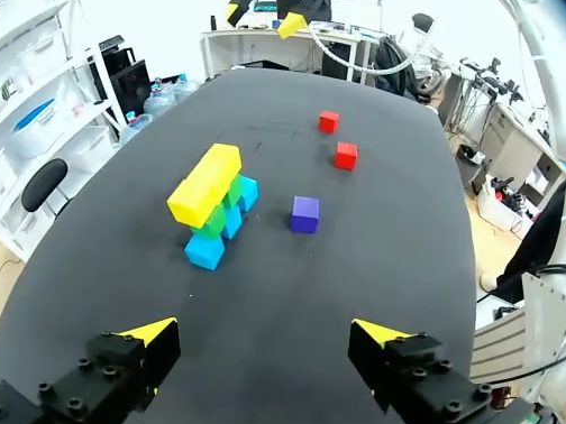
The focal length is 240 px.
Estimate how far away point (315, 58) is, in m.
2.404
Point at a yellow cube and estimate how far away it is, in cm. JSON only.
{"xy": [191, 203], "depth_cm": 19.6}
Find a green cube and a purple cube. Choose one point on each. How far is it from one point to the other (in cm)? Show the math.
Green cube: pixel (213, 226), depth ~ 23.3 cm
Purple cube: pixel (306, 208), depth ~ 26.3 cm
Gap across the image ~ 10.0 cm
Depth gap = 26.3 - 23.3 = 3.0 cm
Total distance = sqrt(gap across the image**2 + depth gap**2) = sqrt(10.0**2 + 3.0**2) = 10.4 cm
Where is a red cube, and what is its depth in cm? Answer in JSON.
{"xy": [346, 155], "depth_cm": 32.3}
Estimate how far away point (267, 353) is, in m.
0.205
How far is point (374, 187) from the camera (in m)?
0.322
